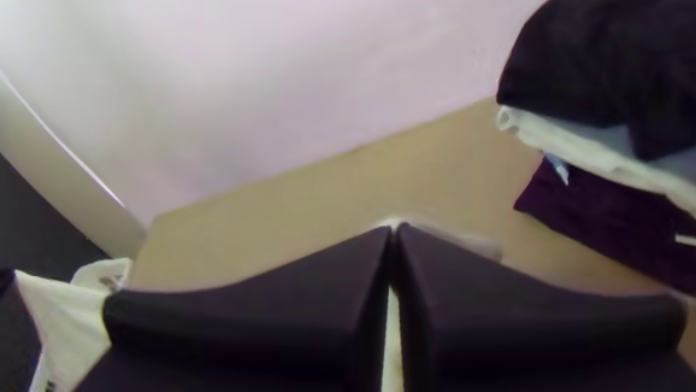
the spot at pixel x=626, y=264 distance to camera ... 11in.
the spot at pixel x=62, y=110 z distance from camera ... 37in.
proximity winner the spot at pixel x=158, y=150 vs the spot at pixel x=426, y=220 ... The spot at pixel x=426, y=220.
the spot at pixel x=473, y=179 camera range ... 18in.
